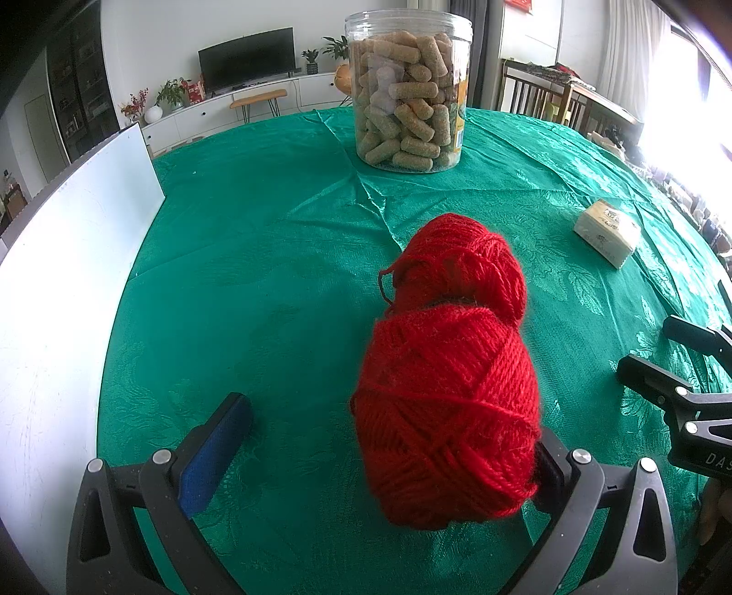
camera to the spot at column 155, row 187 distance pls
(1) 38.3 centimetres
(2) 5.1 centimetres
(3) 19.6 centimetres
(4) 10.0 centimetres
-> 3
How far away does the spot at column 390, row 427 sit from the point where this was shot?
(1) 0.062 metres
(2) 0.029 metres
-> 1
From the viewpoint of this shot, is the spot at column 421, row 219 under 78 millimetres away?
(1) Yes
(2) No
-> 2
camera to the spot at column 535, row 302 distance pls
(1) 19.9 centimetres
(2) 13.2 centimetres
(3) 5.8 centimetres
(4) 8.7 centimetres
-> 2
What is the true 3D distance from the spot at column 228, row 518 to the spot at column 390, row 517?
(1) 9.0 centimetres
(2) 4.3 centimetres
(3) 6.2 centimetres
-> 3
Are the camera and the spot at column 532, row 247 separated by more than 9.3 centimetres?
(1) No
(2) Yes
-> 2
